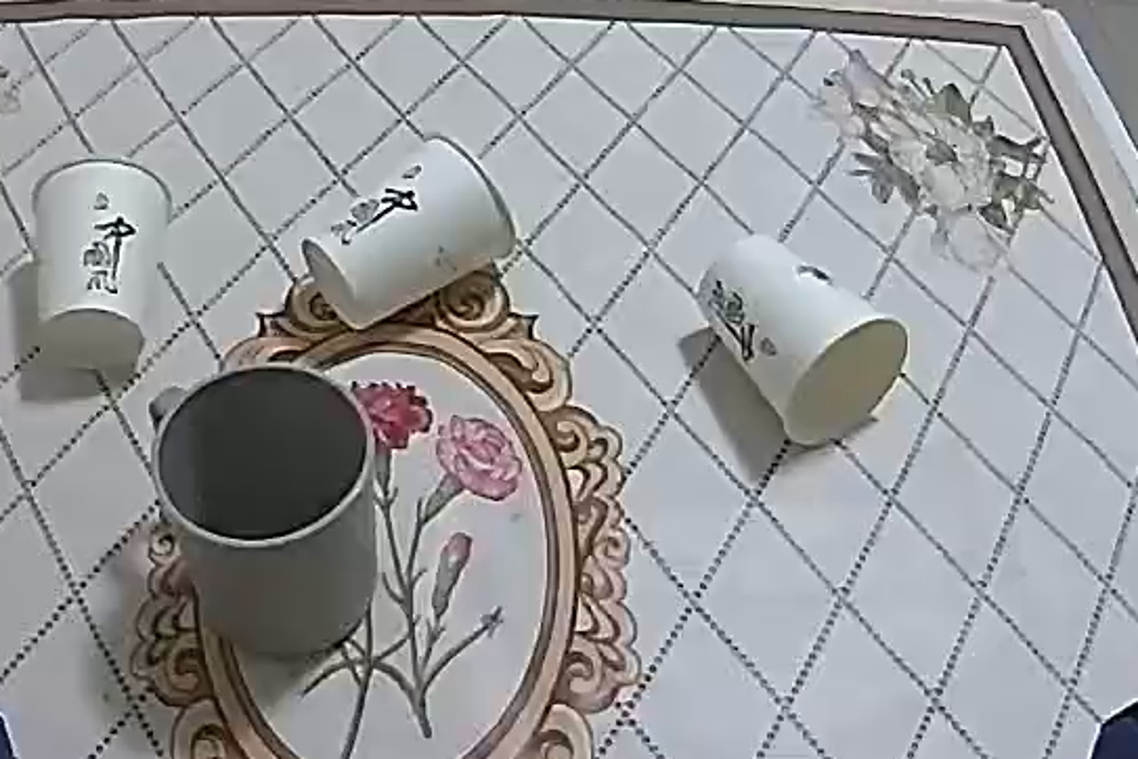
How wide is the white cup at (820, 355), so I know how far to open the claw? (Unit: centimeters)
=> 6.1 cm
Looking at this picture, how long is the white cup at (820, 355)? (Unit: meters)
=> 0.102 m
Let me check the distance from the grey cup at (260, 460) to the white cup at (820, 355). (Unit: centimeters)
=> 24.7 cm
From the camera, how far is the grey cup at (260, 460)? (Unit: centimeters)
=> 51.2 cm
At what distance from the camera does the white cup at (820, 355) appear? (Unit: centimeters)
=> 56.9 cm
